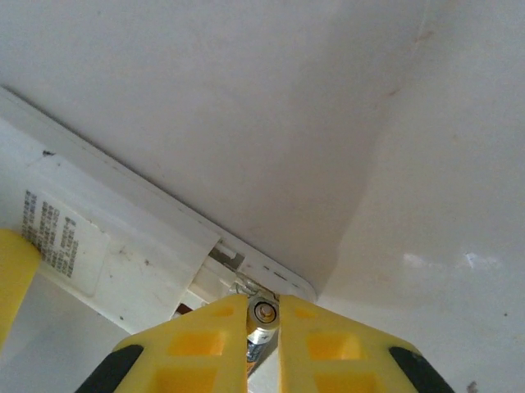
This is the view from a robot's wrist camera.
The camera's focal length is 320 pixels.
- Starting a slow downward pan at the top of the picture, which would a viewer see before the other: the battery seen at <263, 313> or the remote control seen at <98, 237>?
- The remote control
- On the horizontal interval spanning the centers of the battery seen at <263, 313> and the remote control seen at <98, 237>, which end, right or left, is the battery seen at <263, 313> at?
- Right
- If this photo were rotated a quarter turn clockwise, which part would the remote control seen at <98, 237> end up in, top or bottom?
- Top
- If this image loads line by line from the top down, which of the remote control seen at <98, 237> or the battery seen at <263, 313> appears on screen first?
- The remote control
